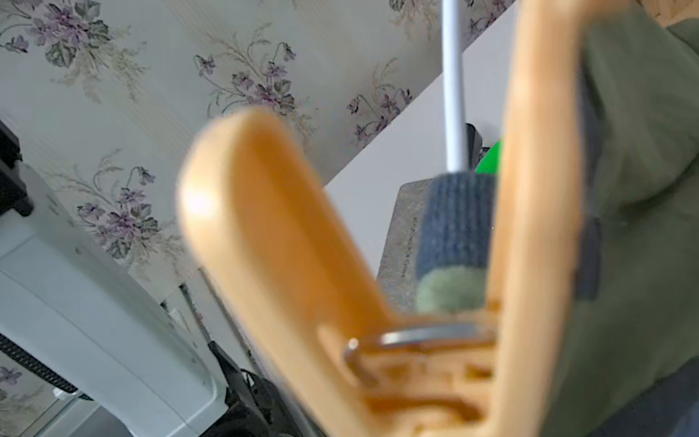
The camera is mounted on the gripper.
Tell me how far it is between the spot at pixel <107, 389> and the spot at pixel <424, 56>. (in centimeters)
58.5 cm.
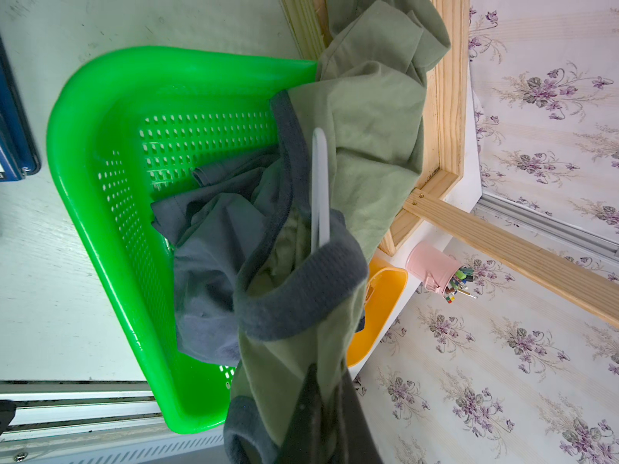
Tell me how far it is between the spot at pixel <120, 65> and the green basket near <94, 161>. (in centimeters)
5.6 cm.
